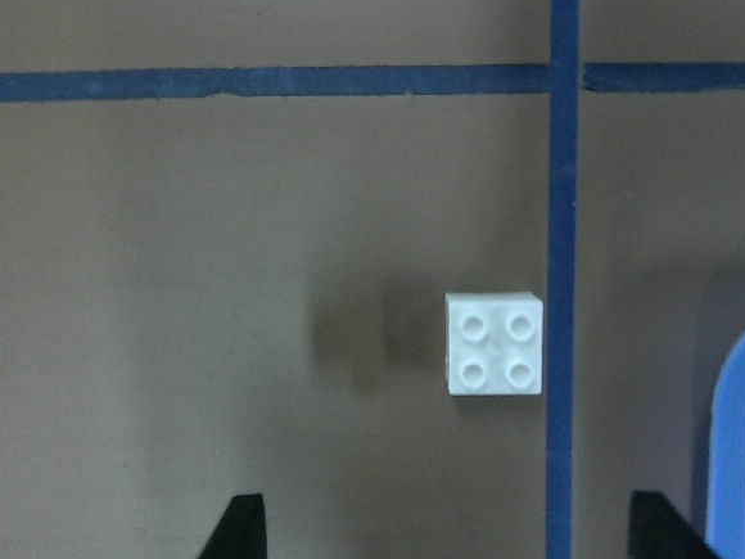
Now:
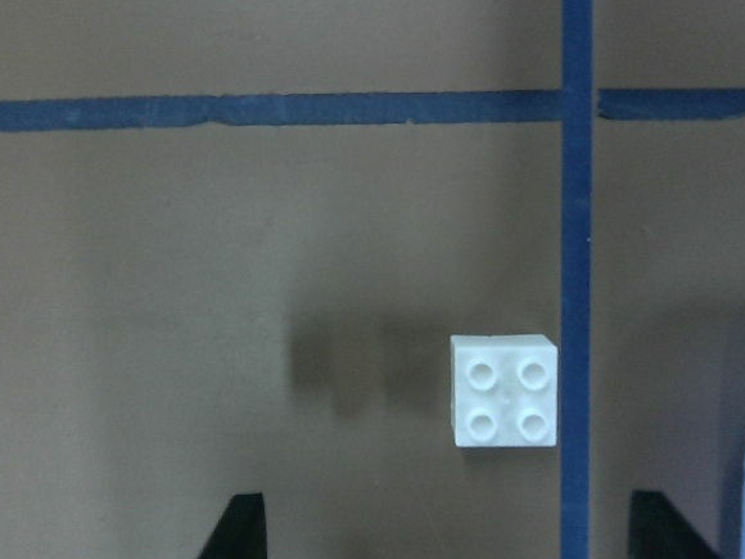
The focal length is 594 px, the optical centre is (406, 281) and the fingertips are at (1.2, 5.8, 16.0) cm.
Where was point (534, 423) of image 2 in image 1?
[521, 372]
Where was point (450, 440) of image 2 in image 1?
[445, 389]
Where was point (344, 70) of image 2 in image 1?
[347, 44]
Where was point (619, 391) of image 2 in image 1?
[600, 346]
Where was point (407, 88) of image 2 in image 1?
[406, 61]
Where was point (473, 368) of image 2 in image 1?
[465, 321]
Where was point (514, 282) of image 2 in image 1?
[504, 243]
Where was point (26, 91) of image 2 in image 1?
[51, 63]
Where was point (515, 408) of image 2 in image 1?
[504, 358]
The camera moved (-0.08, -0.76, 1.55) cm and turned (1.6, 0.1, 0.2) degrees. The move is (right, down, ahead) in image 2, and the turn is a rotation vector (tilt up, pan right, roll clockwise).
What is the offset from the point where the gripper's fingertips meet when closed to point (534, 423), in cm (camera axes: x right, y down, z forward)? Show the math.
Match in image 1: (521, 372)
Lens distortion: small
Without the rotation = (521, 372) rotated by (-1.6, -0.1, -0.2) degrees = (521, 389)
Parallax in y = 389 - 423 = -34 px
Pixels from centre = 389 - 281 = 108 px
Depth = (focal length * move down - pixels from centre * move ahead) / parallax = (594 * (-0.76) - 108 * 1.55) / (-34) = (-451.44 - 167.4) / (-34) = -618.84 / (-34) = 18.2 cm
Right of the camera = (x - centre x) * depth / focal length = (534 - 406) * 18.2 / 594 = 3.9 cm
Down from the camera = (y - centre y) * depth / focal length = (423 - 281) * 18.2 / 594 = 4.4 cm
Offset = (right, down, depth) - fingertips = (3.9, 4.4, 18.2) - (1.2, 5.8, 16.0) = (2.7, -1.4, 2.2) cm
Between the fingers? no
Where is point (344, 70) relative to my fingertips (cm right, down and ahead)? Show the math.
Match in image 1: (347, 44)
Lens distortion: small
Without the rotation = (347, 44) rotated by (-1.6, -0.1, -0.2) degrees = (346, 63)
Parallax in y = 63 - 70 = -7 px, too small to triangulate
Estimated depth: about 18.8 cm
Right of the camera = (x - centre x) * depth / focal length = (344 - 406) * 18.8 / 594 = -2.0 cm
Down from the camera = (y - centre y) * depth / focal length = (70 - 281) * 18.8 / 594 = -6.7 cm
Offset = (right, down, depth) - fingertips = (-2.0, -6.7, 18.8) - (1.2, 5.8, 16.0) = (-3.2, -12.5, 2.8) cm
Between the fingers? no
